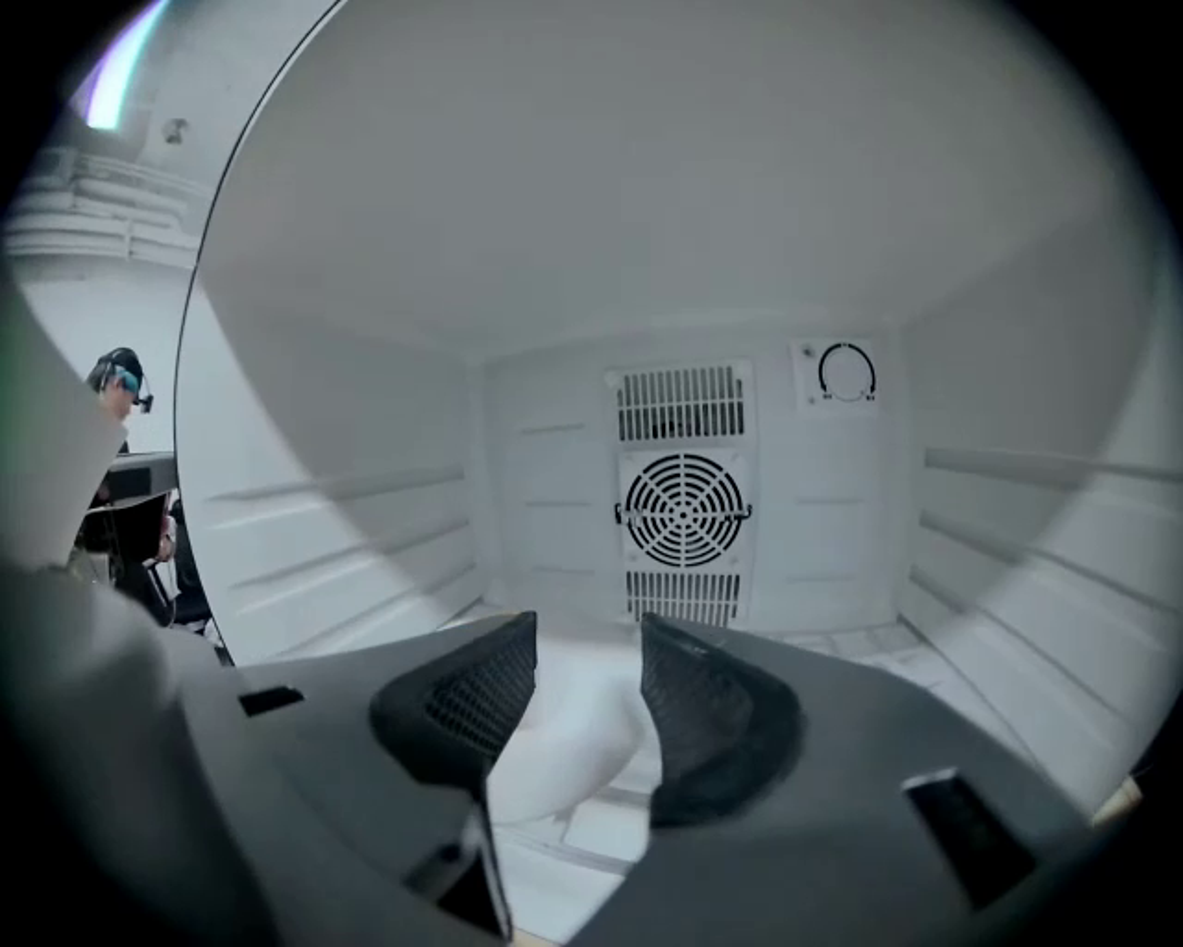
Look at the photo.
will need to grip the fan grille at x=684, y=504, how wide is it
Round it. 8 cm
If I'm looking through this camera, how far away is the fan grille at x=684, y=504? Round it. 18 cm
